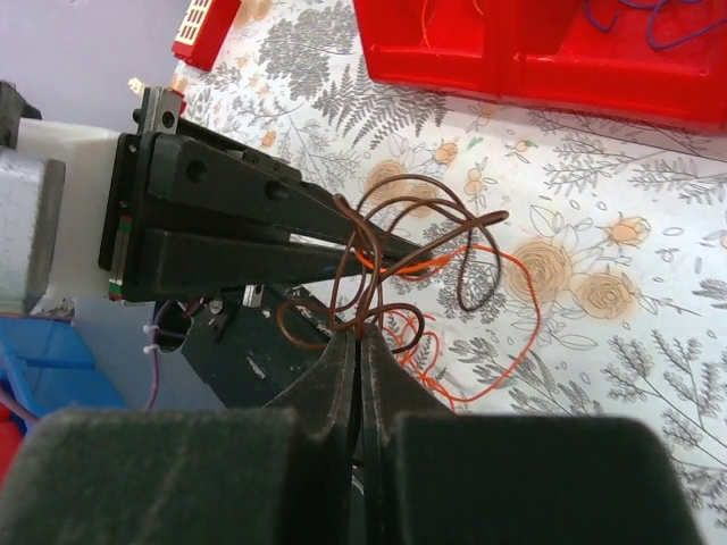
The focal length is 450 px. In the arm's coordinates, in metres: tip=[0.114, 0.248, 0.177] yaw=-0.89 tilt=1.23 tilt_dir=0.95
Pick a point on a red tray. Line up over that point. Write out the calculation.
Red tray: at (528, 51)
Spot straight below the gripper: (522, 364)
Error right in the picture ≈ 0.034 m
Error up in the picture ≈ 0.183 m
Picture right, in the arm's axes = (cos(yaw), sin(yaw)) = (cos(-0.89), sin(-0.89)) = (0.629, -0.777)
Picture up, in the arm's axes = (-sin(yaw), cos(yaw)) = (0.777, 0.629)
Move = error right × picture right + error up × picture up = 0.034 × (0.629, -0.777) + 0.183 × (0.777, 0.629) = (0.164, 0.089) m
Target = tip + move = (0.114, 0.248) + (0.164, 0.089) = (0.278, 0.337) m
Length of the move = √(0.164² + 0.089²) = 0.187 m
Lined up already (within 0.02 m)? 0.187 ≥ 0.02, so no
